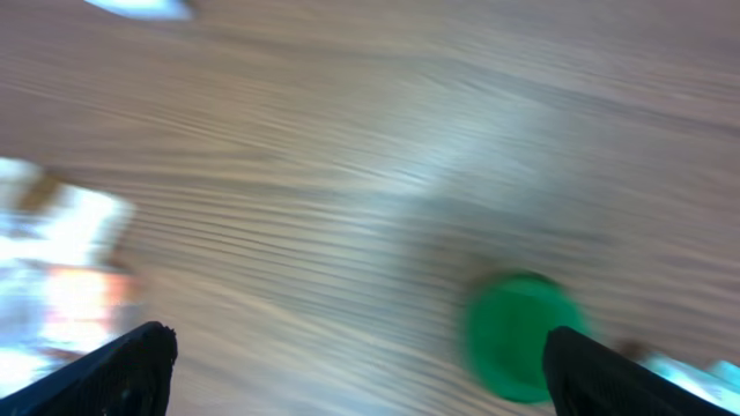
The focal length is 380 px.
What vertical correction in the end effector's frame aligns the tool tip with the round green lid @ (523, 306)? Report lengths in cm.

It's 5.8 centimetres down in the gripper's frame.

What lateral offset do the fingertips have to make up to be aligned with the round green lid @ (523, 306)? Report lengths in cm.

My estimate is 8.1 centimetres to the right.

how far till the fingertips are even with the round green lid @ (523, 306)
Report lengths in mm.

Approximately 85 millimetres.

